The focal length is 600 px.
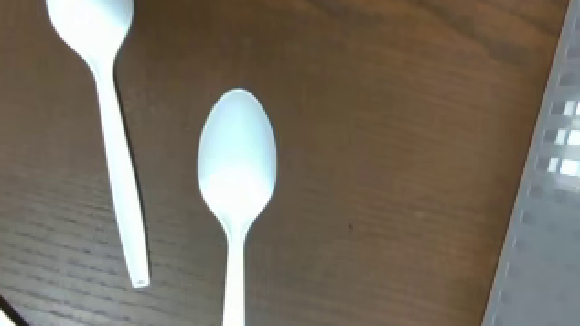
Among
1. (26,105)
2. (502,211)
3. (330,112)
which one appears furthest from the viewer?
(502,211)

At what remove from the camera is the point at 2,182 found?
0.260 m

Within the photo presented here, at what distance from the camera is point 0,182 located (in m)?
0.260

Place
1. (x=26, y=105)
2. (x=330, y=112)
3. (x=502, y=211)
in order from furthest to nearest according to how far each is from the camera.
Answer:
(x=502, y=211)
(x=330, y=112)
(x=26, y=105)

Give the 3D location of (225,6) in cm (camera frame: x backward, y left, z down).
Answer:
(-27.4, 3.0, -7.2)

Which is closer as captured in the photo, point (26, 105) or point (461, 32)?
point (26, 105)

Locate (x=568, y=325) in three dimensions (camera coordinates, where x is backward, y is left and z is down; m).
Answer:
(-0.247, -0.112, 0.066)

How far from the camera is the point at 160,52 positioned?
270 millimetres

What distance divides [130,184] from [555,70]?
0.706ft

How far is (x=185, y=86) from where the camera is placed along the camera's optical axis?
0.273 m

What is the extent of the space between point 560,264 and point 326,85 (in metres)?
0.130

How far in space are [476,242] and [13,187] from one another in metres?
0.228

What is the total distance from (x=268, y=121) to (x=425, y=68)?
0.082 metres

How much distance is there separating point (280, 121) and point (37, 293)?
14.0 cm

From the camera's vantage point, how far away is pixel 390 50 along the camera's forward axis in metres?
0.292

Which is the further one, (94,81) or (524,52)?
(524,52)

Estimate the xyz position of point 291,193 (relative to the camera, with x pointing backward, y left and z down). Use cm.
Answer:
(-28.8, 0.0, 1.5)

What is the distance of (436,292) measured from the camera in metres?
0.308

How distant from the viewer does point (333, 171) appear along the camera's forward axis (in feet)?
0.956

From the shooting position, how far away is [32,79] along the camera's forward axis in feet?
0.851

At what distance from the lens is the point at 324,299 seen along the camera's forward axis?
0.972 ft
